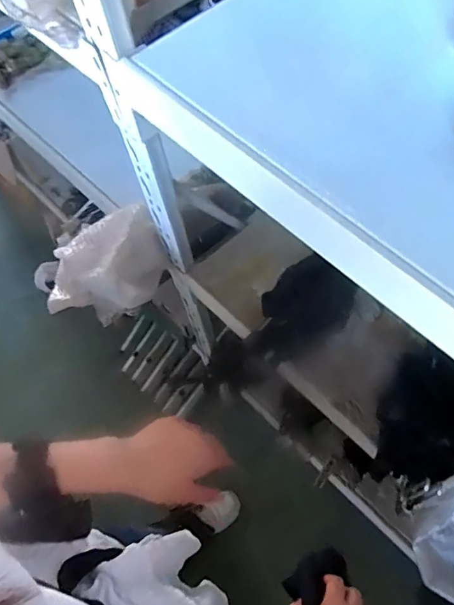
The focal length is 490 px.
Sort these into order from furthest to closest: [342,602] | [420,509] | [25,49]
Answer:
[25,49] > [420,509] > [342,602]

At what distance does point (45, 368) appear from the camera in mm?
1695

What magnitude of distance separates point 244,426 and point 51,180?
84.7cm

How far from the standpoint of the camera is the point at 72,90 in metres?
1.10

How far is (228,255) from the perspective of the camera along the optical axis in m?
0.82

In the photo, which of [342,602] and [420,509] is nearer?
[342,602]

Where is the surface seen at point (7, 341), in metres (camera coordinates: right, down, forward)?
(-0.761, 0.143, 1.751)

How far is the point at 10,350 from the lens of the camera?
68.32 inches

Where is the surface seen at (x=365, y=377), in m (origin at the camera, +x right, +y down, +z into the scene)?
(0.196, 0.107, 0.674)

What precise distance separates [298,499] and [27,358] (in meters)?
1.06

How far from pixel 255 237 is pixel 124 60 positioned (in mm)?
378

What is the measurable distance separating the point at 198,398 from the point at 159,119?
0.96 metres

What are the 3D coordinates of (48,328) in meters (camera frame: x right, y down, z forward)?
(-0.624, 0.096, 1.755)

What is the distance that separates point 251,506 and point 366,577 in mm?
330

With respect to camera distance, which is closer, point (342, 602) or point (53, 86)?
point (342, 602)

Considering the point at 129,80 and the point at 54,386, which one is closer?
the point at 129,80

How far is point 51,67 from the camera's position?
3.686 ft

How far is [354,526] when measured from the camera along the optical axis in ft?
3.81

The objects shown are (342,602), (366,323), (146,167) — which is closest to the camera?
(342,602)

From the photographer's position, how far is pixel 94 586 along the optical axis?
37.2cm

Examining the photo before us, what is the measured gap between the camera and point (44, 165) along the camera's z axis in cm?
135.7

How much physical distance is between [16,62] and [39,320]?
913 millimetres

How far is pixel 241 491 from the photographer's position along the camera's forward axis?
124.2 cm
